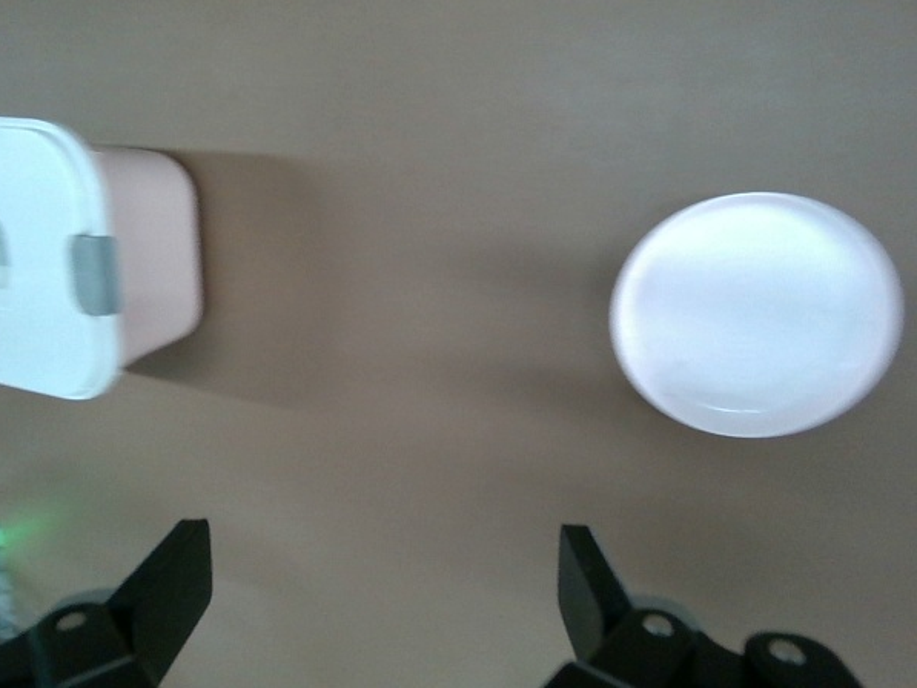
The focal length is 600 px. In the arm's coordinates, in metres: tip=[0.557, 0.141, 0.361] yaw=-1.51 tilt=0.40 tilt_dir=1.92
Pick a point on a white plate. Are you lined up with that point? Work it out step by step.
White plate: at (758, 304)
Where the gripper would land: (575, 300)
Gap right in the picture ≈ 0.136 m
Gap up in the picture ≈ 0.005 m
Picture right, in the arm's axes = (cos(yaw), sin(yaw)) = (cos(-1.51), sin(-1.51)) = (0.061, -0.998)
Picture up, in the arm's axes = (-sin(yaw), cos(yaw)) = (0.998, 0.061)
Move = gap right * picture right + gap up * picture up = 0.136 * (0.061, -0.998) + 0.005 * (0.998, 0.061) = (0.013, -0.135) m
Target = tip + move = (0.557, 0.141) + (0.013, -0.135) = (0.570, 0.006) m
Distance to move = sqrt(0.013^2 + (-0.135)^2) = 0.136 m
Lined up (within 0.02 m)? 0.136 >= 0.02, so no
